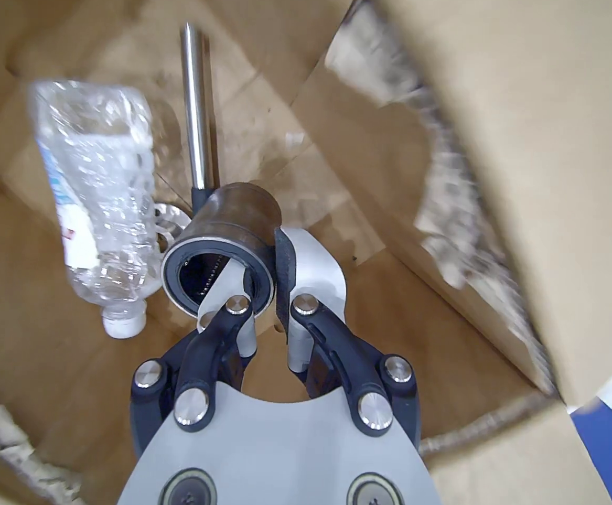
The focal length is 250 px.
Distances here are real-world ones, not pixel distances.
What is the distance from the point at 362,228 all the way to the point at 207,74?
0.168 metres

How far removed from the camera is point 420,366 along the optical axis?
14.1 cm

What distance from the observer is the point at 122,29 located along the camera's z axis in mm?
140

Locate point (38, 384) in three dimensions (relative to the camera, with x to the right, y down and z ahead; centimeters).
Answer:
(-15.8, 7.9, 13.3)

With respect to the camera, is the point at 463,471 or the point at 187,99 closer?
the point at 463,471

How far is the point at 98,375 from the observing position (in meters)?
0.166

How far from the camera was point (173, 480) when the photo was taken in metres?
0.048

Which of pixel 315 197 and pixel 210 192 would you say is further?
pixel 315 197

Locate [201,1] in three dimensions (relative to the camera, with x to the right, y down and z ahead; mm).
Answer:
(-67, -160, 141)

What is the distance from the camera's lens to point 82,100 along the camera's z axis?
0.117 metres

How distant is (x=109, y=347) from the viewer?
0.183 metres

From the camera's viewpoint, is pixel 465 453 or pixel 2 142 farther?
pixel 2 142

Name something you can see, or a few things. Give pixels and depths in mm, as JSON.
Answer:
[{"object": "bottle", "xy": [97, 186], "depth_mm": 135}, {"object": "metal sleeve", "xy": [223, 240], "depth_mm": 104}, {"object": "box", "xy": [469, 99], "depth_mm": 44}]

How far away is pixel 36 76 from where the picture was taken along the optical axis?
142 millimetres

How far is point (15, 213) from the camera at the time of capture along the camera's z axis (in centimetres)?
17.2

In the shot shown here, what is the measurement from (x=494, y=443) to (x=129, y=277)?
0.219 metres

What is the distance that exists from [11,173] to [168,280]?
191 mm

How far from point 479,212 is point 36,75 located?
0.866ft
